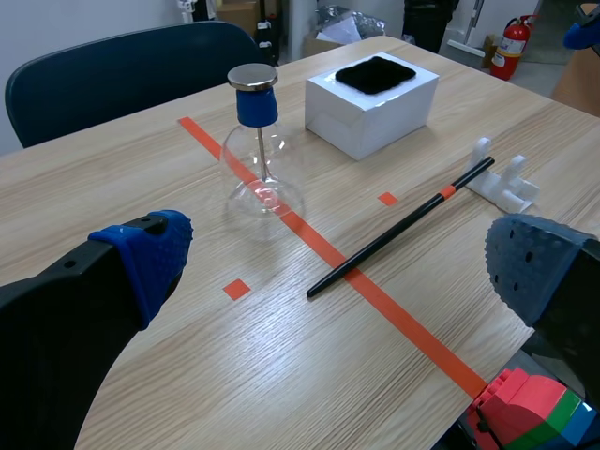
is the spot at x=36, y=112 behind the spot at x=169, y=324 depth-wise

yes

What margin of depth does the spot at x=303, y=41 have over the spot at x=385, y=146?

1681 millimeters

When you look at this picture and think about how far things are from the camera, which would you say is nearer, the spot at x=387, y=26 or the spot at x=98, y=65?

the spot at x=98, y=65

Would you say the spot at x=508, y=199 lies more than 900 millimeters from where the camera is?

no

